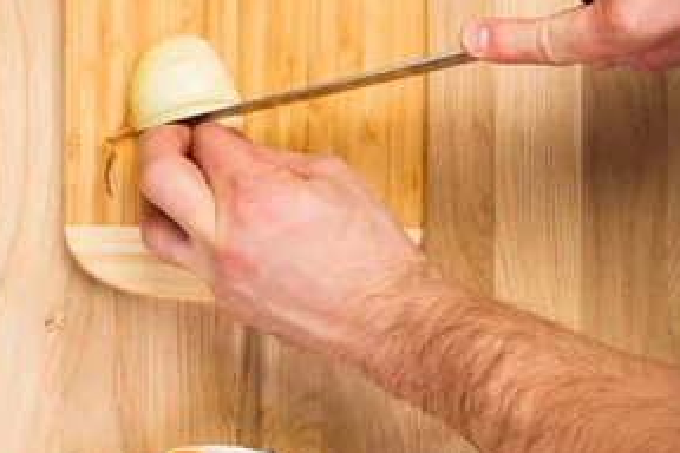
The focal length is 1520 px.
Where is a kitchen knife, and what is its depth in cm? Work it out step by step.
Location: (322, 88)
Endpoints: (109, 140), (468, 55)
Apparent size = √((468 - 109)² + (140 - 55)²) = 369 px
True size ≈ 20.1 cm
Distance from the camera = focal length × true size / apparent size = 1520 × 20.1 / 369 = 82.8 cm
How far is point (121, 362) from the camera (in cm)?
96.2
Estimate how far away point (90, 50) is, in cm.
91.9
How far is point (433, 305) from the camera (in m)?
0.846
